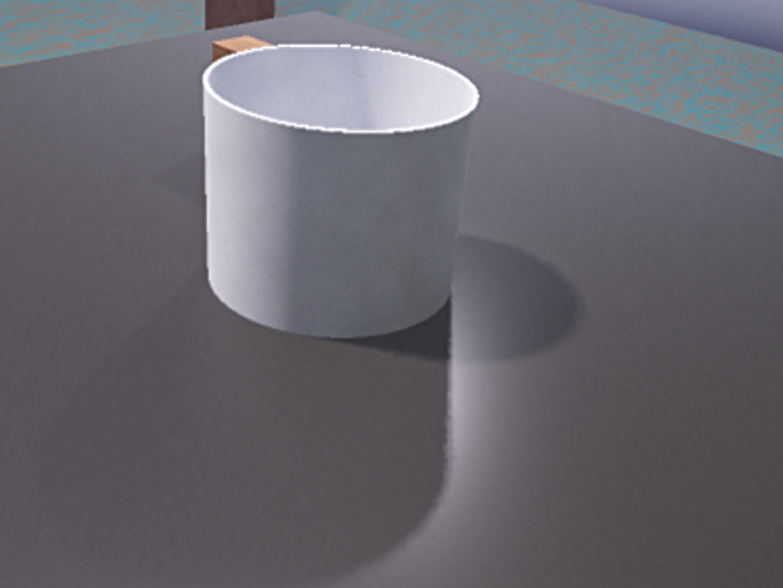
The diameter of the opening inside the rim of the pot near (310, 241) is 12 centimetres.
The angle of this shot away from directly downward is 61 degrees.
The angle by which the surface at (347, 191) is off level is 90 degrees.
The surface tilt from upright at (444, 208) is 1 degree.
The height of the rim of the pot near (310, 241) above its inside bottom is 10 centimetres.
